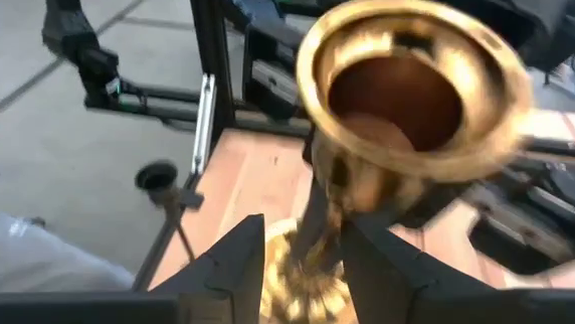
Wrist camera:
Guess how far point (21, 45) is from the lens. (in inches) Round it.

It's 92 inches away.

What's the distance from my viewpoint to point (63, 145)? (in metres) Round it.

The depth is 1.66 metres.

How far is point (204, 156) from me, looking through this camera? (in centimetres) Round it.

Roughly 51 centimetres from the viewpoint.

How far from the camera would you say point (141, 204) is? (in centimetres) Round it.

142 centimetres from the camera.

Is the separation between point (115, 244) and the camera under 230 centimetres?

Yes.

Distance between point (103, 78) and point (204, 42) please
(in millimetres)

Approximately 233 millimetres.

